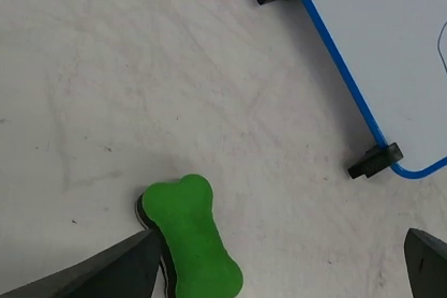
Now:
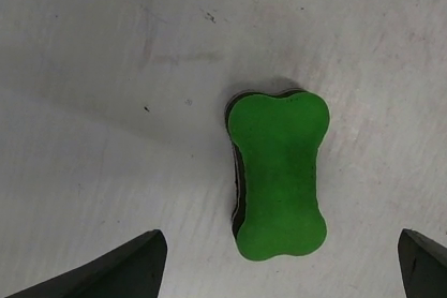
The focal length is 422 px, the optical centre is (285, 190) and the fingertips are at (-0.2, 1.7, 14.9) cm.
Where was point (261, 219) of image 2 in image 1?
[188, 274]
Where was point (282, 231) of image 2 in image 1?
[208, 280]
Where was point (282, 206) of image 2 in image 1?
[201, 259]
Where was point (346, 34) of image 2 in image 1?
[201, 142]
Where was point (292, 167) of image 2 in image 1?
[199, 227]
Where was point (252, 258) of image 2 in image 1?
out of view
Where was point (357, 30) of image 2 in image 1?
[207, 138]
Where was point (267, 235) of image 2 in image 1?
[198, 287]
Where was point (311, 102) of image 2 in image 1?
[195, 179]
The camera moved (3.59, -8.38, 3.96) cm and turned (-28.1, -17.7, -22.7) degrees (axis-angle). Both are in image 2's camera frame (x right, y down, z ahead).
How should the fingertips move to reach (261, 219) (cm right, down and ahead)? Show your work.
Match in image 1: (188, 274)
Lens distortion: small
With the camera's turn undone = (188, 274) rotated by (28.1, 17.7, 22.7) degrees = (335, 48)
Shift in y = 48 - 219 = -171 px
Pixels from centre = 48 - 190 = -142 px
Depth = (focal length · move down - pixels from centre · move ahead) / shift = (422 · (-8.38) - (-142) · 3.96) / (-171) = (-3536.36 - (-562.32)) / (-171) = -2974.04 / (-171) = 17.4 cm
Right of the camera = (x - centre x) · depth / focal length = (261 - 285) · 17.4 / 422 = -1.0 cm
Down from the camera = (y - centre y) · depth / focal length = (219 - 190) · 17.4 / 422 = 1.2 cm
Offset = (right, down, depth) - fingertips = (-1.0, 1.2, 17.4) - (-0.2, 1.7, 14.9) = (-0.8, -0.5, 2.5) cm
Would closing now pinch that exact spot? no
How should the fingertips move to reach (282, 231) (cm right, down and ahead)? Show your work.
Match in image 1: (208, 280)
Lens distortion: small
With the camera's turn undone = (208, 280) rotated by (28.1, 17.7, 22.7) degrees = (351, 61)
Shift in y = 61 - 231 = -170 px
Pixels from centre = 61 - 190 = -129 px
Depth = (focal length · move down - pixels from centre · move ahead) / shift = (422 · (-8.38) - (-129) · 3.96) / (-170) = (-3536.36 - (-510.84)) / (-170) = -3025.52 / (-170) = 17.8 cm
Right of the camera = (x - centre x) · depth / focal length = (282 - 285) · 17.8 / 422 = -0.1 cm
Down from the camera = (y - centre y) · depth / focal length = (231 - 190) · 17.8 / 422 = 1.7 cm
Offset = (right, down, depth) - fingertips = (-0.1, 1.7, 17.8) - (-0.2, 1.7, 14.9) = (0.1, 0.0, 2.9) cm
Would closing now pinch that exact spot? no
